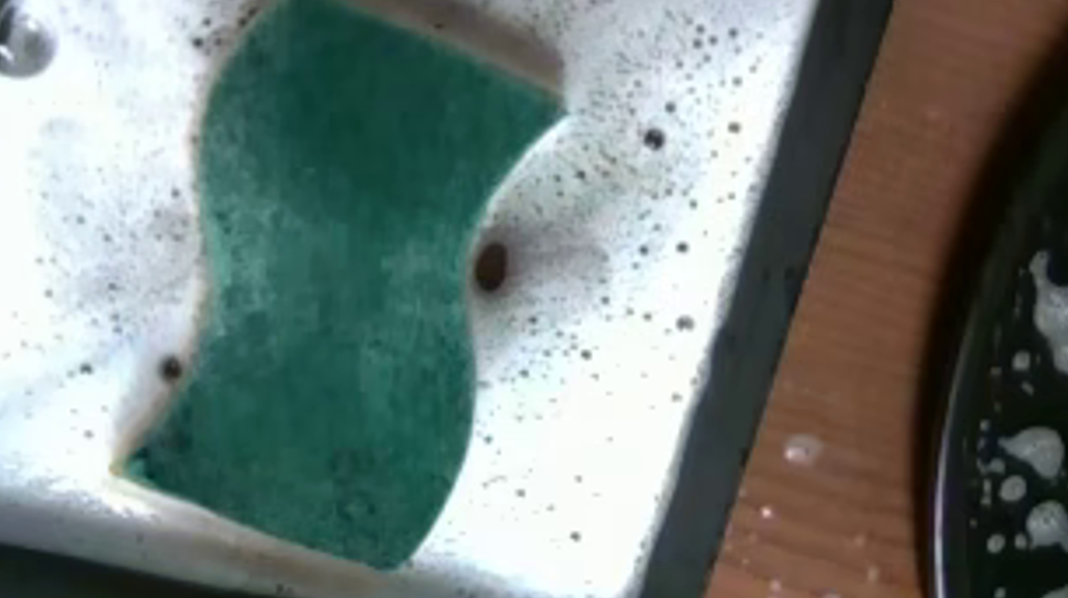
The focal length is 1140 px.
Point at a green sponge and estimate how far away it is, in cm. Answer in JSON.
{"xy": [365, 131], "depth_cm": 24.5}
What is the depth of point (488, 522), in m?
0.283
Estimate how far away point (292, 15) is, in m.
0.239
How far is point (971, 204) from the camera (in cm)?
30.8
